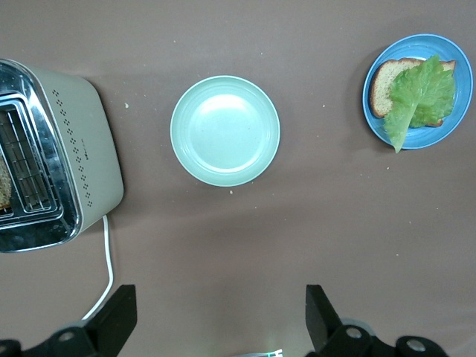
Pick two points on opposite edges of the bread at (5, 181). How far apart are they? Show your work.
Physical span: about 5.8 cm
Edge pixels: (5, 164), (5, 207)
Span in pixels = 207 - 164 = 43 px
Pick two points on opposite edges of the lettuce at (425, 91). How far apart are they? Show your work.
Physical span: about 14.2 cm
Edge pixels: (384, 123), (451, 73)
Span in pixels = sqrt((451 - 384)^2 + (123 - 73)^2) = 84 px
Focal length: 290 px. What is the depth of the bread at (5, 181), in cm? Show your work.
Distance from the camera = focal length * physical span / span in pixels = 290 * 5.8 / 43 = 39.1 cm
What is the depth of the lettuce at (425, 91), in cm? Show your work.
Distance from the camera = focal length * physical span / span in pixels = 290 * 14.2 / 84 = 49.0 cm
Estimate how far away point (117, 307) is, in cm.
12.8
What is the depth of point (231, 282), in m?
0.616
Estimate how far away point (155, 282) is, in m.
0.613
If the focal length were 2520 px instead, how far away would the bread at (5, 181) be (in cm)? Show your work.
Distance from the camera = focal length * physical span / span in pixels = 2520 * 5.8 / 43 = 339.9 cm
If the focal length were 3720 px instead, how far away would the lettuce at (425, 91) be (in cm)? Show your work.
Distance from the camera = focal length * physical span / span in pixels = 3720 * 14.2 / 84 = 628.9 cm
